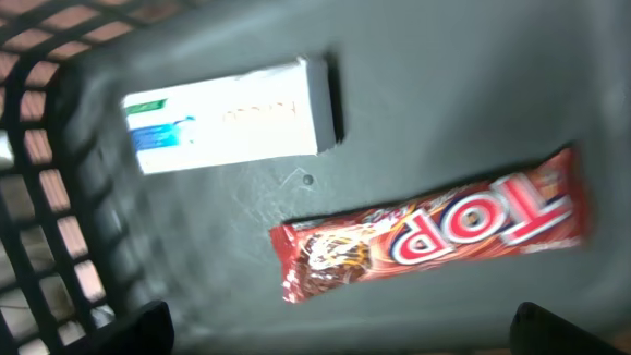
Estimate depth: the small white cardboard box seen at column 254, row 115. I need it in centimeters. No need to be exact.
Its depth is about 19 cm.

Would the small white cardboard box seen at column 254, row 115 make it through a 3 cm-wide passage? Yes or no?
No

